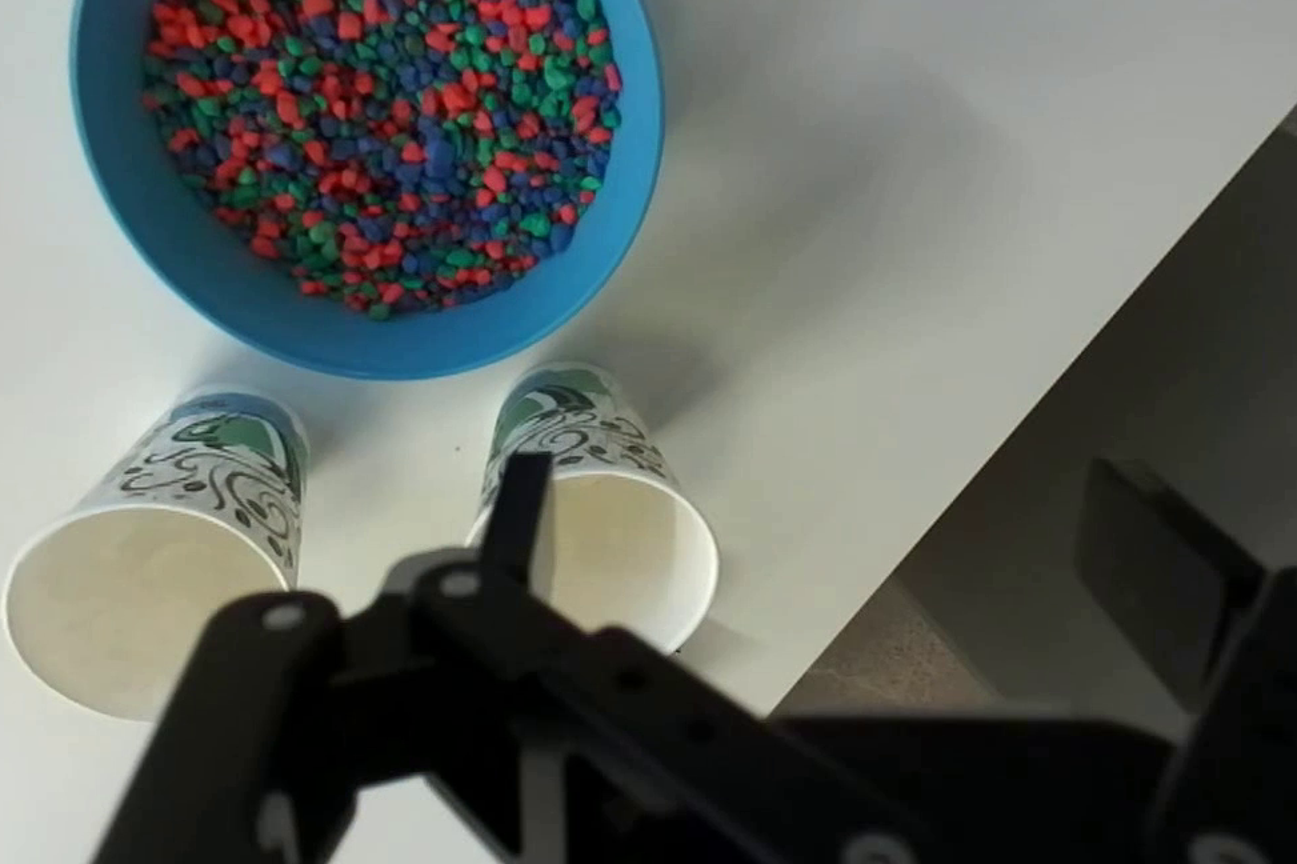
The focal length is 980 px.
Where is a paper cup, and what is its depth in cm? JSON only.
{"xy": [175, 542], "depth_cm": 39.2}
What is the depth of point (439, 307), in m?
0.355
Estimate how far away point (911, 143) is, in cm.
39.0
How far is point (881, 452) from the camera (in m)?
0.454
